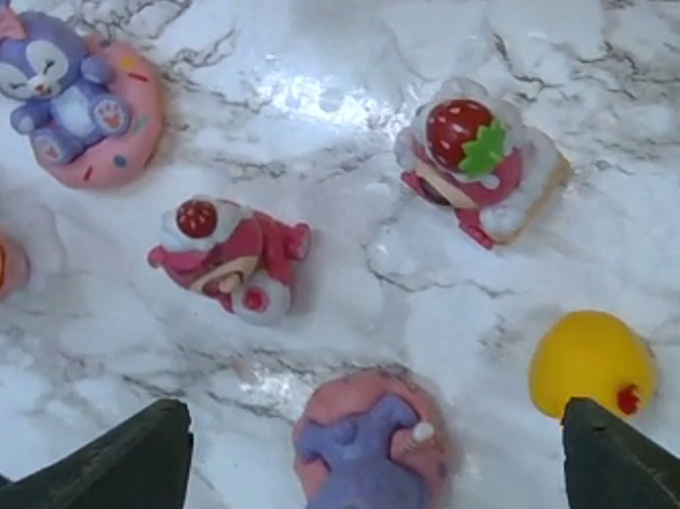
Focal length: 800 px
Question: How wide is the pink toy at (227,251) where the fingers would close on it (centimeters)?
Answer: ~3.3 centimeters

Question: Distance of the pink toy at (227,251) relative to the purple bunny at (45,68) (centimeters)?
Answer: ~10.5 centimeters

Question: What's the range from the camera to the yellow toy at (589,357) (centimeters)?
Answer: ~23.8 centimeters

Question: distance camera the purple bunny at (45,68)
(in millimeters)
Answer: ~296 millimeters

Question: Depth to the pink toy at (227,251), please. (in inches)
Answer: ~10.7 inches

